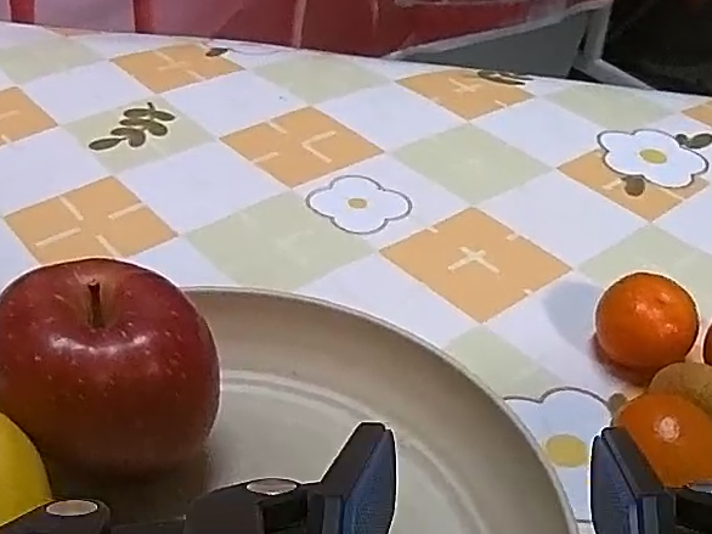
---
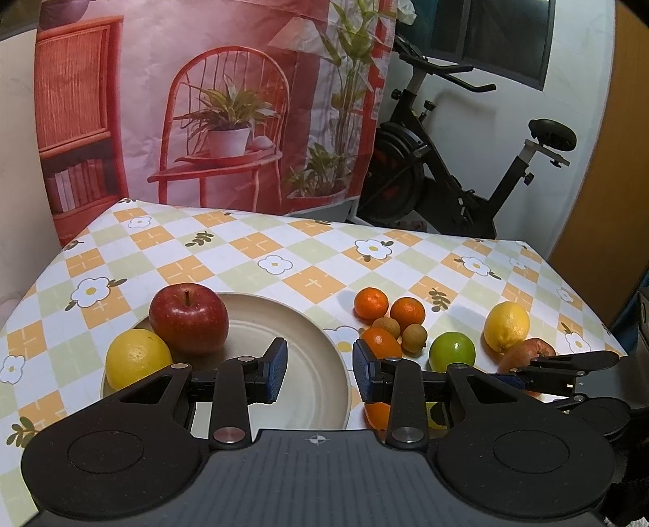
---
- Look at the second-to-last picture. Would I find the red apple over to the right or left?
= left
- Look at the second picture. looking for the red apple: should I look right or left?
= left
